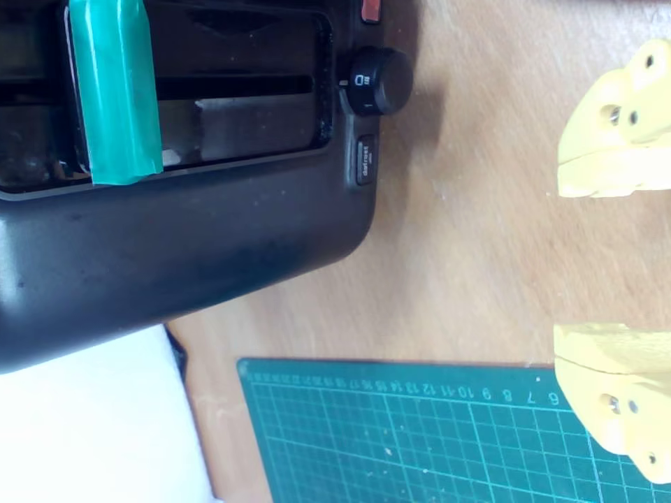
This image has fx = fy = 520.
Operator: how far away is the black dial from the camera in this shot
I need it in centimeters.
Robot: 26.8 centimetres
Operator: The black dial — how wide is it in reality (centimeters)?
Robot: 3.5 centimetres
